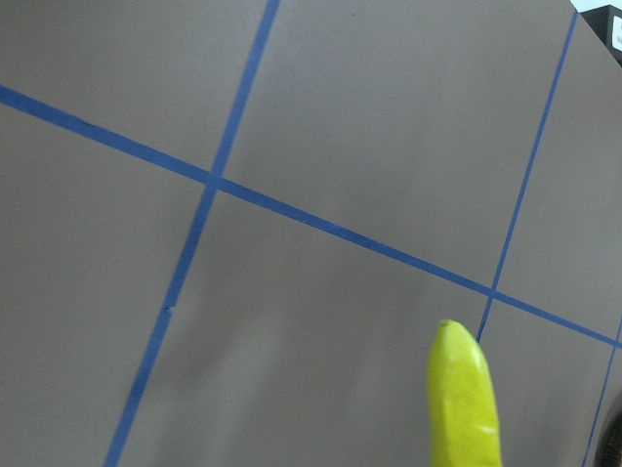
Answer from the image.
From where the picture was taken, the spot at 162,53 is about 13 in away.
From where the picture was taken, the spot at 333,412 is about 18 in away.
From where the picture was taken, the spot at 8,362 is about 11 in away.
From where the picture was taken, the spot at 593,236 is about 28 in away.
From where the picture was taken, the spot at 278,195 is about 15 in away.
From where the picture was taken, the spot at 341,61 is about 16 in away.
